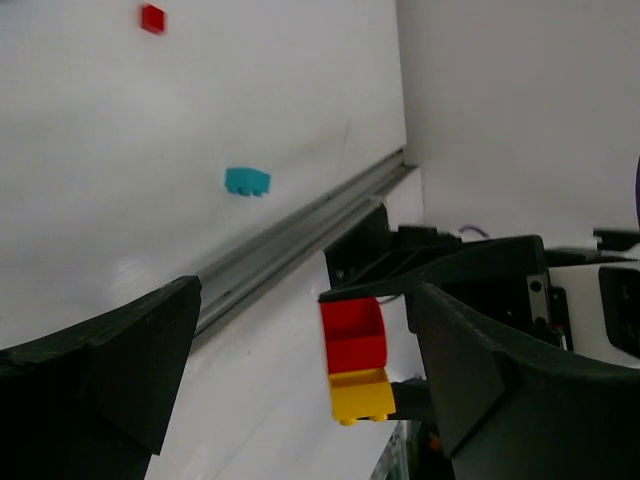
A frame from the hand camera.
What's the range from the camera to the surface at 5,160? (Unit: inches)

about 9.3 inches

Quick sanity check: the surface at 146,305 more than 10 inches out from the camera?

nope

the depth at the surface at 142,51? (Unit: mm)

about 302 millimeters

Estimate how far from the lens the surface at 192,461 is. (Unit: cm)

about 37.3 centimeters

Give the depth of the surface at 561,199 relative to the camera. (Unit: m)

about 0.702 meters

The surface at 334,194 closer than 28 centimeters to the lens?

nope

